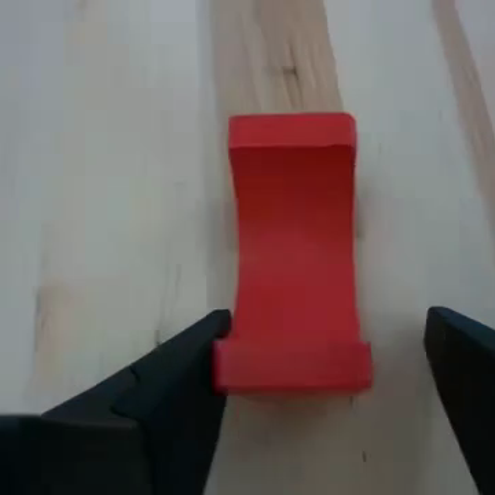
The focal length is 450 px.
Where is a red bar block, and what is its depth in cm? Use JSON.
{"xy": [293, 349], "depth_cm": 8.2}
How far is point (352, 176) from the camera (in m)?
0.101
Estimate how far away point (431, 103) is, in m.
0.133
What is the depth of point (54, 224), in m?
0.126
